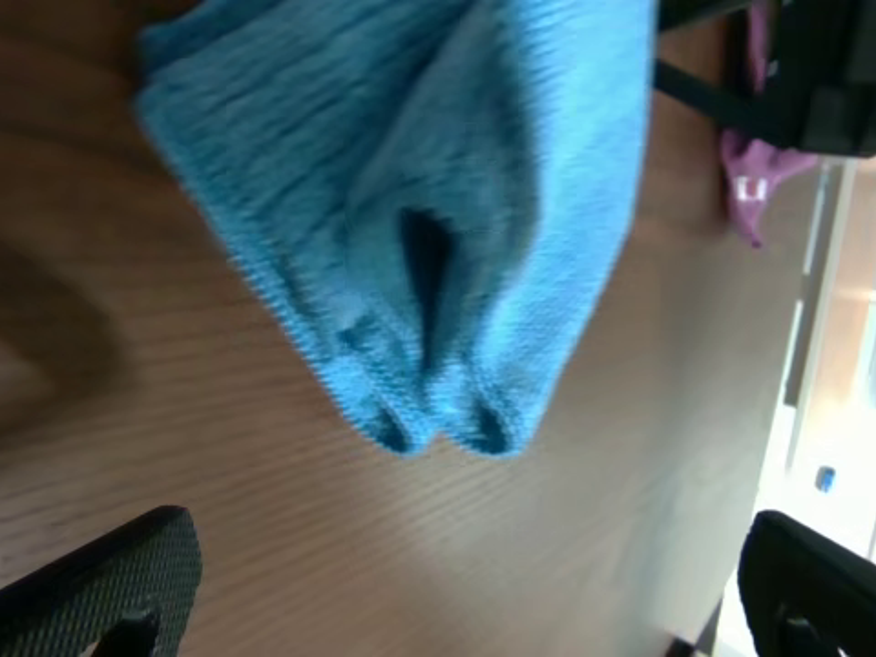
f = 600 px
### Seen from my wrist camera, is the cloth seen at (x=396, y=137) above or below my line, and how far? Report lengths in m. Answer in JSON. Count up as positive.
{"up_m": 0.055}

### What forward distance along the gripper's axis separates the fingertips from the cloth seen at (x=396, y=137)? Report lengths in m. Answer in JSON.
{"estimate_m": 0.051}

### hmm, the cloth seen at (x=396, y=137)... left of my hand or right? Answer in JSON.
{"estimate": "left"}

